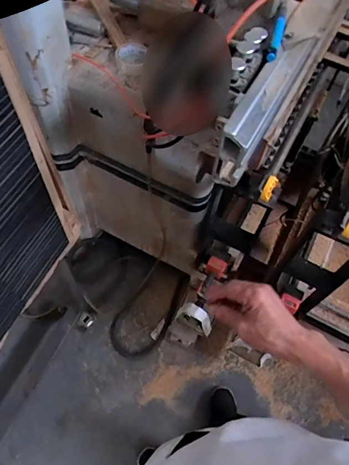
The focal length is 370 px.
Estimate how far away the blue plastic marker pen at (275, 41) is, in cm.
44.5
